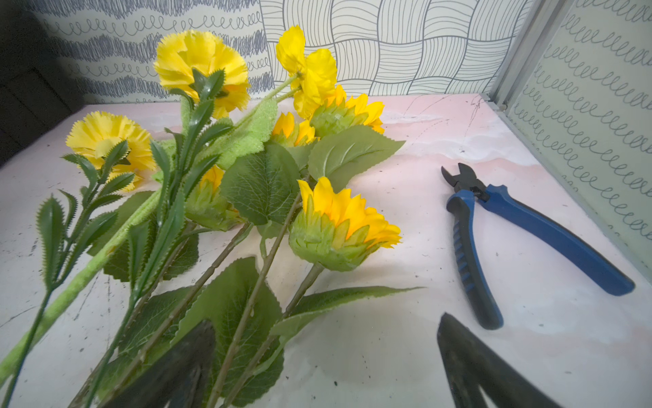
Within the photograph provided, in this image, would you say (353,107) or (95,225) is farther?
(353,107)

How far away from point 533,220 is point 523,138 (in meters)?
0.250

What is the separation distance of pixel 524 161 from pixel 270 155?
29.0 centimetres

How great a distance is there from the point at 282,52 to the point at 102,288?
0.242 metres

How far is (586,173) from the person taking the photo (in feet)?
0.932

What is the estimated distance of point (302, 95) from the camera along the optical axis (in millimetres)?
248

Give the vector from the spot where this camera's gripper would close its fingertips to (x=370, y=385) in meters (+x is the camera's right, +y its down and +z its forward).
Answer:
(0.029, 0.057, 0.046)

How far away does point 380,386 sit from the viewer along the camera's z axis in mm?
141

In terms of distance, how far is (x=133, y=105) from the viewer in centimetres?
37.3

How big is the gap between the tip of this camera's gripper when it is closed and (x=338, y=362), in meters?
0.074

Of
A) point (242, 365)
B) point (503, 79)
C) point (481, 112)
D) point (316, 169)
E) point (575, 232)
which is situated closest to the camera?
point (242, 365)

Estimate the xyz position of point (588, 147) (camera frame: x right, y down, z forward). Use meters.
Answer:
(0.329, -0.060, 0.281)

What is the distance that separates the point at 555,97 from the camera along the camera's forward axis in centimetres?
32.3

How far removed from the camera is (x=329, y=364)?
149mm

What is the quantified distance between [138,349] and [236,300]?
65mm

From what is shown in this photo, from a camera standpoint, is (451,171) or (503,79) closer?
(451,171)

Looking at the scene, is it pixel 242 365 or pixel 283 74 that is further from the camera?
pixel 283 74

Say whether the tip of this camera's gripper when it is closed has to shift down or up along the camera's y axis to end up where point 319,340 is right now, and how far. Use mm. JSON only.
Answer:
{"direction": "down", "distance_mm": 40}

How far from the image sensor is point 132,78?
38.7cm

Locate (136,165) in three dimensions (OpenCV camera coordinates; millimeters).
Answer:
(-208, -35, 254)

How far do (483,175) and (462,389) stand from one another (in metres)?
0.233

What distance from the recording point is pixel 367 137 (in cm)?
19.2

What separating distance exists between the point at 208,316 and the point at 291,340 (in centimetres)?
5.8

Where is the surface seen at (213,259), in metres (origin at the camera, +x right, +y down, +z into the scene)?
(-0.095, 0.049, 0.198)

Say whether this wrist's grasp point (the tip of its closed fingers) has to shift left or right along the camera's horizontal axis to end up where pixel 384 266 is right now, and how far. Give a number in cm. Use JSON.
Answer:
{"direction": "right", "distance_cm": 5.1}

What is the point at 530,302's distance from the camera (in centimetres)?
16.9

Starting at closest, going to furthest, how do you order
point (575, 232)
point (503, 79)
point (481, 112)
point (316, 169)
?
point (316, 169) → point (575, 232) → point (481, 112) → point (503, 79)
